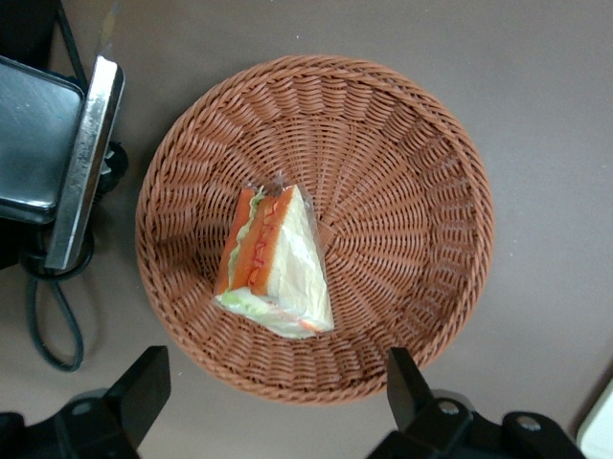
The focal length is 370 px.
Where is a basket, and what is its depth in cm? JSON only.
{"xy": [421, 191], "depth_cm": 34.0}
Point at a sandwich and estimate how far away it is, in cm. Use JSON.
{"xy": [279, 269], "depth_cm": 24.3}
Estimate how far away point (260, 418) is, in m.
0.396
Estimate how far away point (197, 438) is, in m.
0.397
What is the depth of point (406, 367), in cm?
12.7
